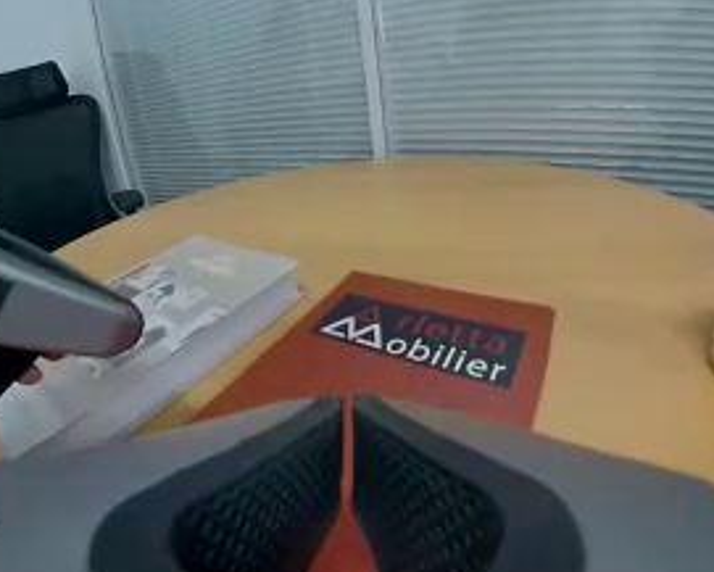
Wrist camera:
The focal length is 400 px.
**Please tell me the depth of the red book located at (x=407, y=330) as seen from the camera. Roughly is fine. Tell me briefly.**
Roughly 271 mm.

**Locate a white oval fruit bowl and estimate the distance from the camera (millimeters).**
This photo doesn't show any white oval fruit bowl.

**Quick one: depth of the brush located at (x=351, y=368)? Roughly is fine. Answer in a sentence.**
The camera can't see the brush from here.

